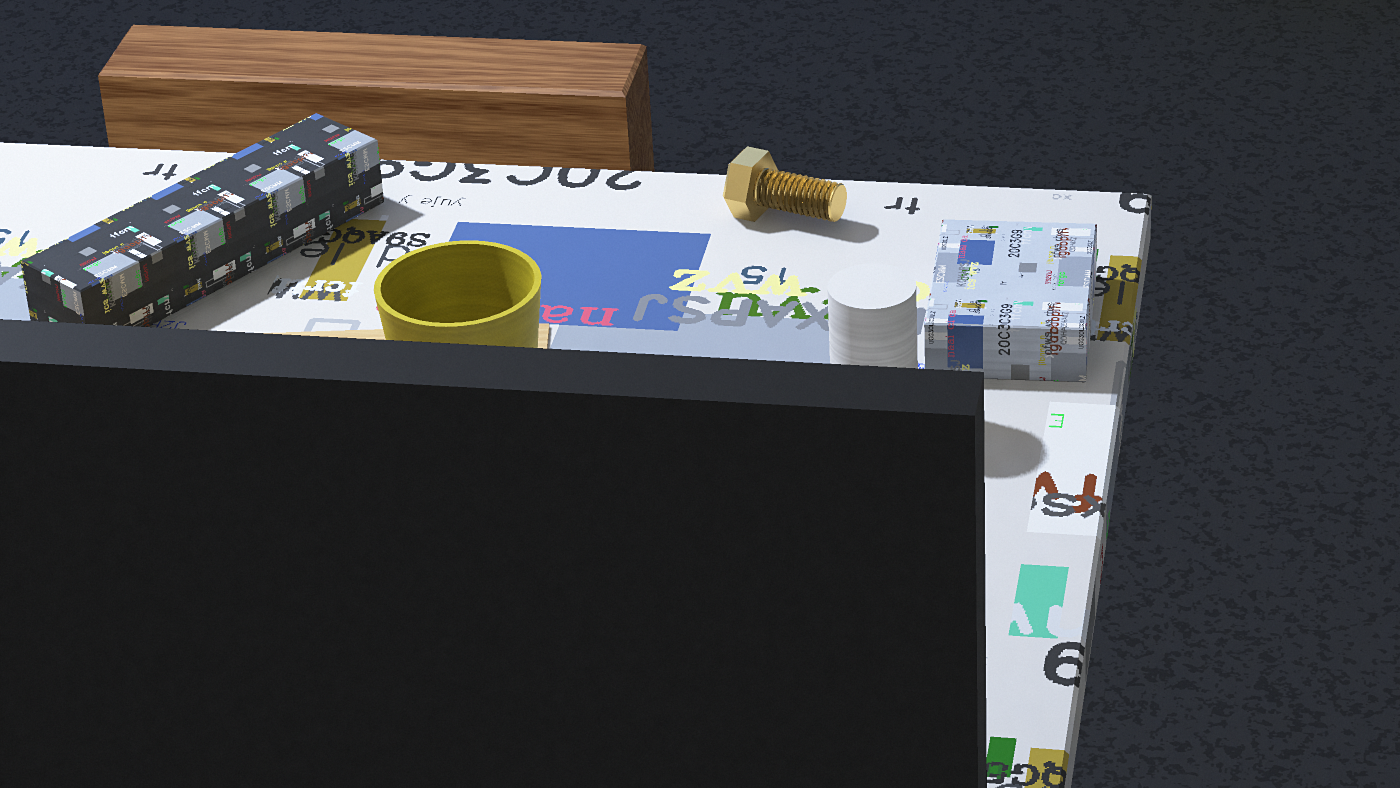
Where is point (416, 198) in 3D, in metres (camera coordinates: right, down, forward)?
(-0.144, -0.099, 1.827)

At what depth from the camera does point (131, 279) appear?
1709 millimetres

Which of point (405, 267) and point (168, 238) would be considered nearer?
point (405, 267)

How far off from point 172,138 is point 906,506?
2.475 metres

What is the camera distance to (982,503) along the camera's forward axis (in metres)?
0.908

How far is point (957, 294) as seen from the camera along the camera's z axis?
5.465 feet

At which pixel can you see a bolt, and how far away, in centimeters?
(778, 190), 177.6 centimeters

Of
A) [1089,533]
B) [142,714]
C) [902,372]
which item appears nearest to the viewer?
[902,372]

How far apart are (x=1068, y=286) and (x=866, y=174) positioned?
6.192 feet

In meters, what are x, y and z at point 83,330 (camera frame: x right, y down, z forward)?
(-0.159, -0.016, 0.931)

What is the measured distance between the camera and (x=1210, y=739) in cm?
277.0

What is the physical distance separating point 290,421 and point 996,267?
2.660ft

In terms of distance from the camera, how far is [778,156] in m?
3.586

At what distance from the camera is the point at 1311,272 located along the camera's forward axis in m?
3.348

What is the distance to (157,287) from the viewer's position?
67.87 inches

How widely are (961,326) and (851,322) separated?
0.078 metres

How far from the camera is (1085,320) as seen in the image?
1.641m
